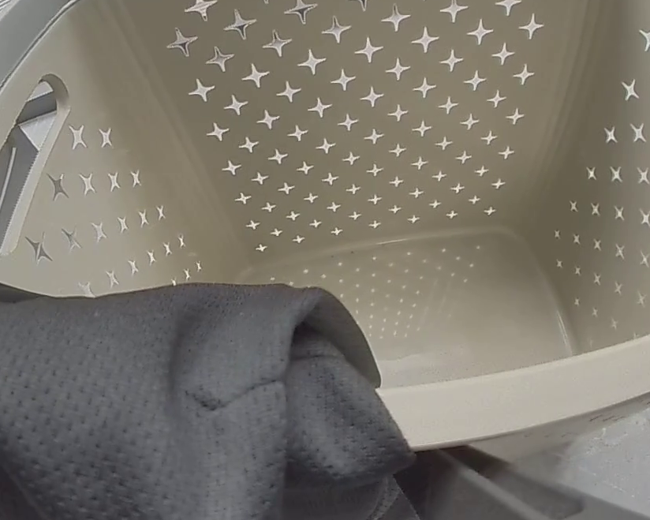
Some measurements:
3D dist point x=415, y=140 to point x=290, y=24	14.4 cm.
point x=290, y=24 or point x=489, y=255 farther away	Point x=489, y=255.
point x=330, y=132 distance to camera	31.7 cm.
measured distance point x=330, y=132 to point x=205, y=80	10.7 cm.
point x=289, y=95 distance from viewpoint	28.0 cm.
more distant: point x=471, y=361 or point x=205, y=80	Point x=471, y=361.
